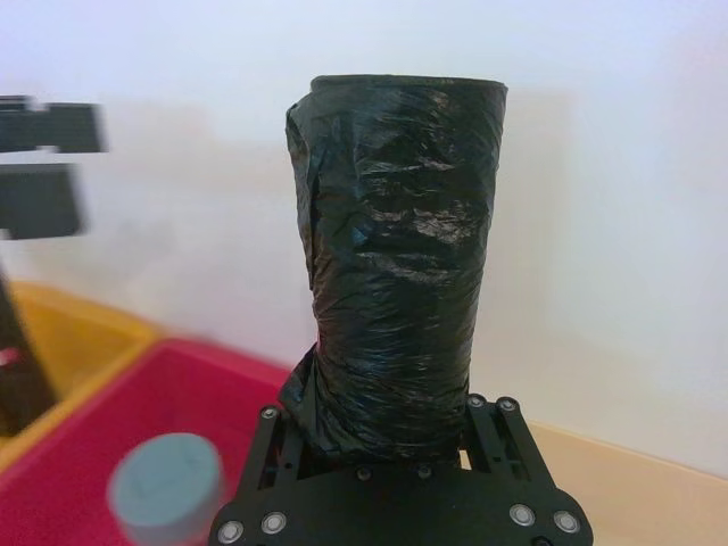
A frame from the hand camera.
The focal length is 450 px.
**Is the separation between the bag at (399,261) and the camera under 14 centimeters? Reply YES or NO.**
YES

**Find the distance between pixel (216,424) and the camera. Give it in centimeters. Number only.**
33.1

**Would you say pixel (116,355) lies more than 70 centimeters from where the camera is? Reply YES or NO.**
NO

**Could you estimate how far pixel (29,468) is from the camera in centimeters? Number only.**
23.8

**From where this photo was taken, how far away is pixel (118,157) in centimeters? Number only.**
29.1

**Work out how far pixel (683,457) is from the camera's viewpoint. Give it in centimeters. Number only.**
23.1

